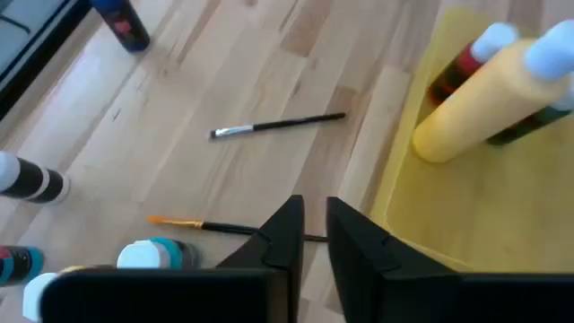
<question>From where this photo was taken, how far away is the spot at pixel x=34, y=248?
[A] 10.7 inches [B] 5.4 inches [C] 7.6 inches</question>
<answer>[A]</answer>
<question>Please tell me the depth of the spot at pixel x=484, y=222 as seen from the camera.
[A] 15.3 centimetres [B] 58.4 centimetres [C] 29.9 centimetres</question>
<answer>[C]</answer>
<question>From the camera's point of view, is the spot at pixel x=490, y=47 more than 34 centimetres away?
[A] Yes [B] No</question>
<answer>[B]</answer>
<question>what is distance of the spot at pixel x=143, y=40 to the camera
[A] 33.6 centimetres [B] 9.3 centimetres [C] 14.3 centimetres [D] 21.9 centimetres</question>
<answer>[A]</answer>
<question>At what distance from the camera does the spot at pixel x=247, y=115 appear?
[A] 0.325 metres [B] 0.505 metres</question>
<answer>[A]</answer>
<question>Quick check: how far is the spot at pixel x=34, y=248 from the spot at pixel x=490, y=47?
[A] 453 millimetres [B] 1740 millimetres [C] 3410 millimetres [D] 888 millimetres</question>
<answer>[A]</answer>
